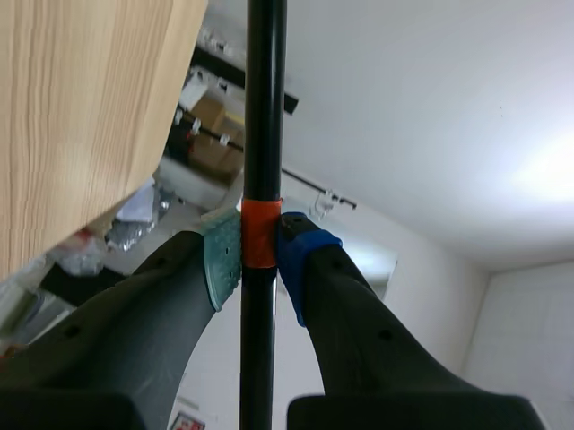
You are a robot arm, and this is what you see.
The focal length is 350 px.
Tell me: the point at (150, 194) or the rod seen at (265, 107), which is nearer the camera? The rod seen at (265, 107)
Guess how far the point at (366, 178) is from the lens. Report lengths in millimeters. 2288 millimeters
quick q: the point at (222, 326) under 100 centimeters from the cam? No
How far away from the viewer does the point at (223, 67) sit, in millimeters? 1688 millimeters
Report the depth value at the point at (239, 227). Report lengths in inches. 4.7 inches
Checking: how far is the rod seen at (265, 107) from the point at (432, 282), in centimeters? 274.3 centimeters
